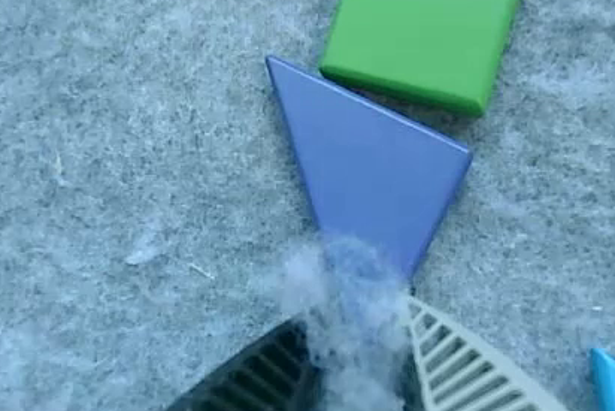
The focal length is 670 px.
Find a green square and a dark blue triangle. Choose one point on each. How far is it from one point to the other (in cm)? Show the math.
Green square: pixel (424, 11), depth: about 13.3 cm
Dark blue triangle: pixel (372, 166), depth: about 13.1 cm
Offset in the image plane: about 3.2 cm
Depth offset = 13.3 - 13.1 = 0.2 cm
Total distance = sqrt(offset in the image plane^2 + depth offset^2) = sqrt(3.2^2 + 0.2^2) = 3.2 cm
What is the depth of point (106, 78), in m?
0.148
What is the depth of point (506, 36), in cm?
13.3
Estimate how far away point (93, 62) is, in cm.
14.9
